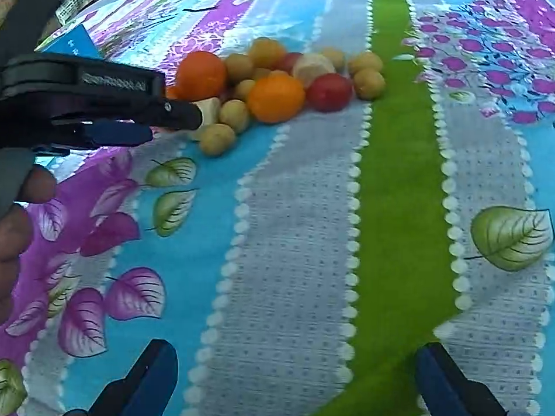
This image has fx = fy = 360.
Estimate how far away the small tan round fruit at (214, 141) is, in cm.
24.3
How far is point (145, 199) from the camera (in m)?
0.21
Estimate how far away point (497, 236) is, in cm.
15.1
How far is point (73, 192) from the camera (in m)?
0.25
